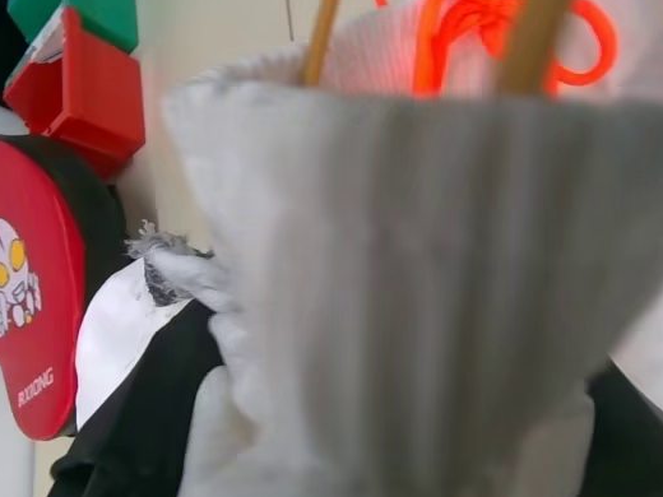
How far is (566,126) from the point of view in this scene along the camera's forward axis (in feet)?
0.27

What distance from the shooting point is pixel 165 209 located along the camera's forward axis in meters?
0.42

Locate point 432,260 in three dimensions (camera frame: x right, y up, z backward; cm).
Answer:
(1.6, -0.2, -7.8)

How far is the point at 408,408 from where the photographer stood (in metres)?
0.07

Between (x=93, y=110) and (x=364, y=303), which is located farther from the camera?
(x=93, y=110)

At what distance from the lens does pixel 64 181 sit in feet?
1.12

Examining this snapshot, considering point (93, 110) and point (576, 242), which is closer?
point (576, 242)

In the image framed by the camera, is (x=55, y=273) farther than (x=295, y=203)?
Yes

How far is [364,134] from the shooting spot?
0.270ft

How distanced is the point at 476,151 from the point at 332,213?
2.5cm

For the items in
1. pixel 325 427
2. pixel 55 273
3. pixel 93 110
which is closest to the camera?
pixel 325 427

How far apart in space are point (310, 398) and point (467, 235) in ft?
0.11

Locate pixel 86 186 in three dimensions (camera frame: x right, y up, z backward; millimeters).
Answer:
(-174, 44, -355)

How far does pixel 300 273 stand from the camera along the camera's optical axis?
0.08m

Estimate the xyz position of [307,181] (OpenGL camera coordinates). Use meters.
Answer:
(-0.004, 0.011, -0.084)

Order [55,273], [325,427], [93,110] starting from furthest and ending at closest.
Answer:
[93,110], [55,273], [325,427]

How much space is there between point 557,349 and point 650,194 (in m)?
0.04

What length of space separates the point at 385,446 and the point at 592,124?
0.06 meters

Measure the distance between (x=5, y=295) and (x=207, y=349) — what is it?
1.252ft

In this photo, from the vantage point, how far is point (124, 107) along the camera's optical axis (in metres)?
0.45

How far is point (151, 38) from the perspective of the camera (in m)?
0.49

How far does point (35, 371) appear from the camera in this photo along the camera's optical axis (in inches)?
14.15
